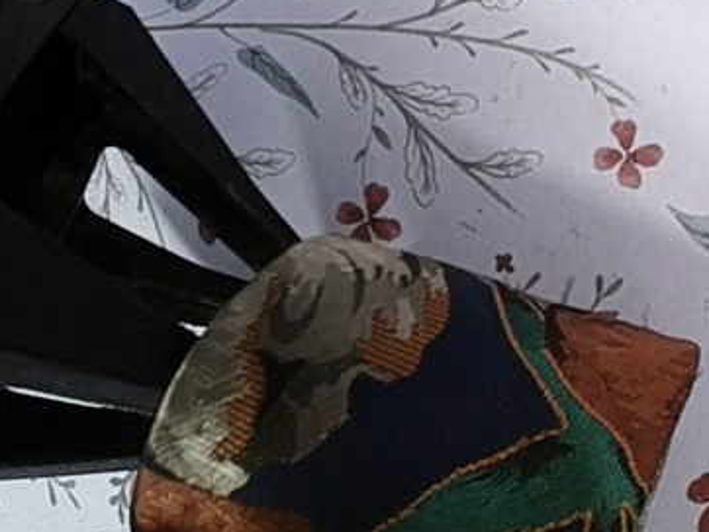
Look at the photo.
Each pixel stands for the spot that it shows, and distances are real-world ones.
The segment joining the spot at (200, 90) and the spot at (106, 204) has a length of 4.2 centimetres.
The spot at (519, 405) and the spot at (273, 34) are 11.2 centimetres apart.
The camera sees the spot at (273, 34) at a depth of 15.4 centimetres.
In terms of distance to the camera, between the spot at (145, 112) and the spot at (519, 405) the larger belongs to the spot at (145, 112).
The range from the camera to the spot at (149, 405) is 8.9 centimetres.
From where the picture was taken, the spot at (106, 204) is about 17.4 centimetres away.
